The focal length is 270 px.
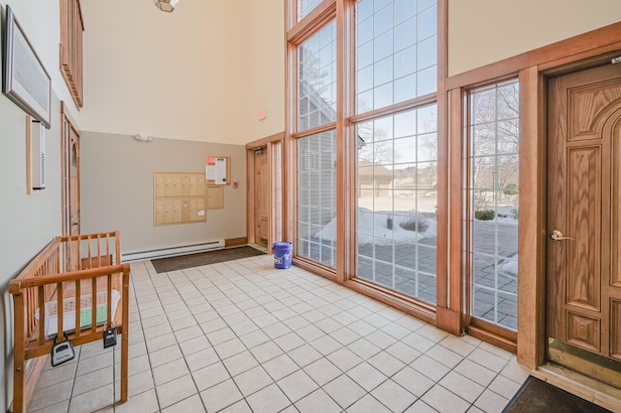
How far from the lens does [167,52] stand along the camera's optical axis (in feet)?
15.7

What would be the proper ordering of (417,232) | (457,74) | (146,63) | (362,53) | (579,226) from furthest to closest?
(146,63) > (362,53) > (417,232) > (457,74) > (579,226)

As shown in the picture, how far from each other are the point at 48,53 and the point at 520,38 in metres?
3.68

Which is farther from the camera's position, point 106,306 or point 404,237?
point 404,237

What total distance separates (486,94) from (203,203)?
4730 millimetres

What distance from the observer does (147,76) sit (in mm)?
4609

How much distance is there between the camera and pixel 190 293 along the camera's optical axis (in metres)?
3.22

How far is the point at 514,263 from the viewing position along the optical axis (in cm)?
210

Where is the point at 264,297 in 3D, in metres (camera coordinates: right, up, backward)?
(-0.52, -1.03, -3.10)

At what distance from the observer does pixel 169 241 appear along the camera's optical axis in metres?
4.96

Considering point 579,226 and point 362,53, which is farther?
point 362,53

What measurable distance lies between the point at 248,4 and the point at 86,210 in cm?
491

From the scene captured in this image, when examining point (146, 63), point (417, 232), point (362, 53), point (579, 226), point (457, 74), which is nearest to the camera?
point (579, 226)

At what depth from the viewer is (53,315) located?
171 centimetres

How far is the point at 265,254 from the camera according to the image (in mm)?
5035

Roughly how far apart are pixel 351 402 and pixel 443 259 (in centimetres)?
138

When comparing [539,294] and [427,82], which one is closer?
[539,294]

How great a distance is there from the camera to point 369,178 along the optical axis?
10.7 feet

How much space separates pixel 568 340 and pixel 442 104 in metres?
1.95

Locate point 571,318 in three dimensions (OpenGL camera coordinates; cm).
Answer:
(176, -76, -187)

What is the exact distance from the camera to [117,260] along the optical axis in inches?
93.5

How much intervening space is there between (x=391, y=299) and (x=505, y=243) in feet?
3.96

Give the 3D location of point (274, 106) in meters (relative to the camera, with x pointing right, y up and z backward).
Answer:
(-0.63, 1.75, -4.77)
